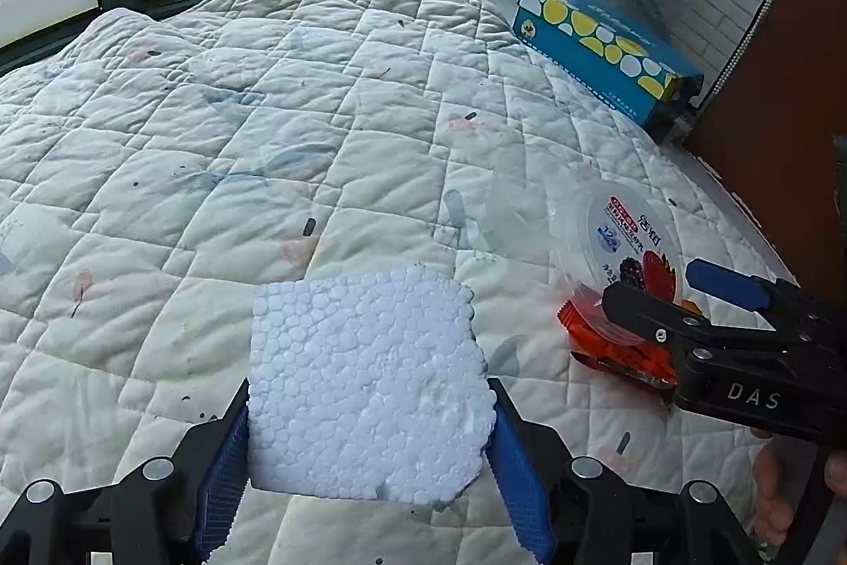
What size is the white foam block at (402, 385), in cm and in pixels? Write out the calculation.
True size: about 6.0 cm
Endpoints: (249, 385), (487, 385)
Apparent size = 487 - 249 = 238 px
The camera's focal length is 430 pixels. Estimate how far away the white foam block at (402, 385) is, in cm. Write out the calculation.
Distance from the camera = focal length * true size / apparent size = 430 * 6.0 / 238 = 10.8 cm
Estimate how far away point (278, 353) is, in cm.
10.9
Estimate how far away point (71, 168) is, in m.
0.241
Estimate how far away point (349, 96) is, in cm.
32.2
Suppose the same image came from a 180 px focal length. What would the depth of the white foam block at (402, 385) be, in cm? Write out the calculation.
Distance from the camera = focal length * true size / apparent size = 180 * 6.0 / 238 = 4.5 cm
